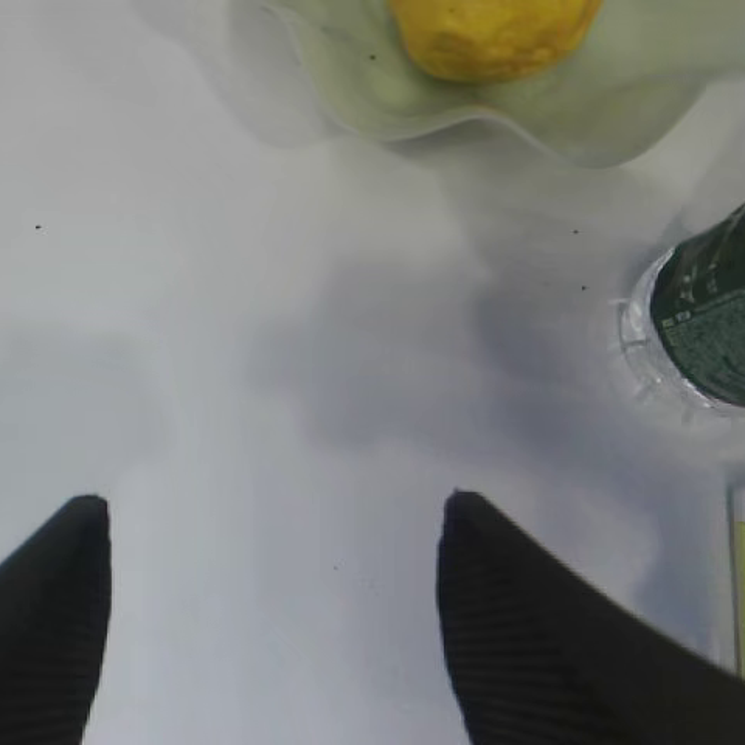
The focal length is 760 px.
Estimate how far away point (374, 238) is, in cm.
27.8
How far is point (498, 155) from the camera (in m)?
0.286
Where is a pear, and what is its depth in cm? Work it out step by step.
Location: (485, 31)
Edge pixels: (401, 41), (579, 41)
Apparent span = 579 - 401 = 178 px
Real span ≈ 6.1 cm
Depth = focal length * real span / apparent span = 760 * 6.1 / 178 = 26.0 cm
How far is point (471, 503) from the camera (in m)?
0.112
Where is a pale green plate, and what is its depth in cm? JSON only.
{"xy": [630, 107], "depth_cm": 24.9}
